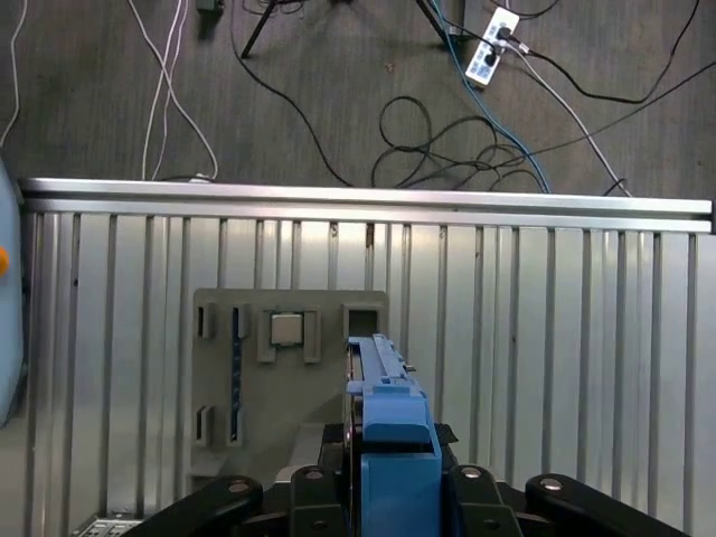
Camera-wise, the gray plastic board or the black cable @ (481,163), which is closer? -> the gray plastic board
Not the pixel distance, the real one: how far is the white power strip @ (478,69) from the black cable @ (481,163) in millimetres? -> 279mm
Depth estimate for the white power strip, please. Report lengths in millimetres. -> 1324mm
